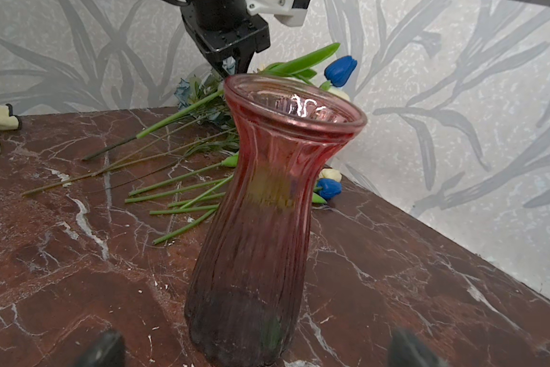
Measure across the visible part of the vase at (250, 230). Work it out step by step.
Physical span ≈ 22.9 cm
Edges: (206, 357), (302, 83)
Apparent span = √((302 − 206)² + (357 − 83)²) = 290 px
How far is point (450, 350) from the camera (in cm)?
34.5
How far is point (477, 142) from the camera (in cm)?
53.5
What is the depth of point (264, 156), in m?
0.203
